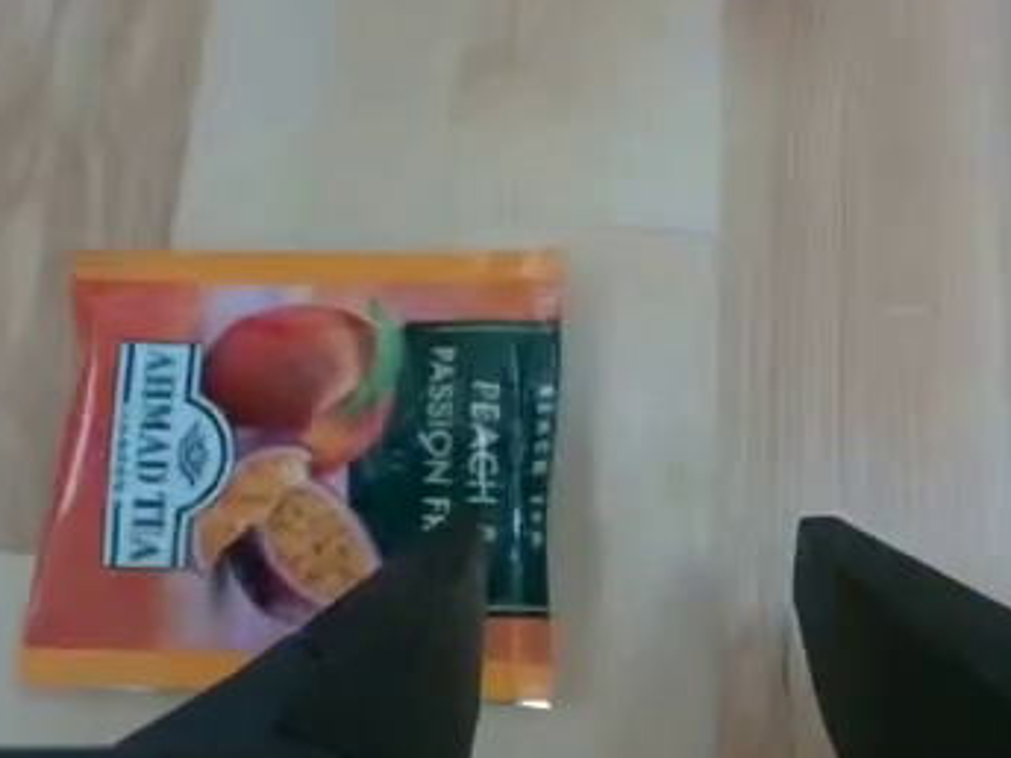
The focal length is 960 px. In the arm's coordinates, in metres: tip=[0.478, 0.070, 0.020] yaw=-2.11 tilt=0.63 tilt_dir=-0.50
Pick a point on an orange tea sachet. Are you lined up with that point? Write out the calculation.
Orange tea sachet: at (304, 471)
Spot straight below the gripper: (627, 567)
Offset right in the image ≈ -0.047 m
Offset up in the image ≈ 0.013 m
Image right, in the arm's axes = (cos(yaw), sin(yaw)) = (cos(-2.11), sin(-2.11)) = (-0.513, -0.858)
Image up, in the arm's axes = (-sin(yaw), cos(yaw)) = (0.858, -0.513)
Move = offset right · image right + offset up · image up = -0.047 · (-0.513, -0.858) + 0.013 · (0.858, -0.513) = (0.035, 0.034) m
Target = tip + move = (0.478, 0.070) + (0.035, 0.034) = (0.513, 0.104) m
Length of the move = √(0.035² + 0.034²) = 0.049 m
Lined up (within 0.02 m)? 0.049 ≥ 0.02, so no
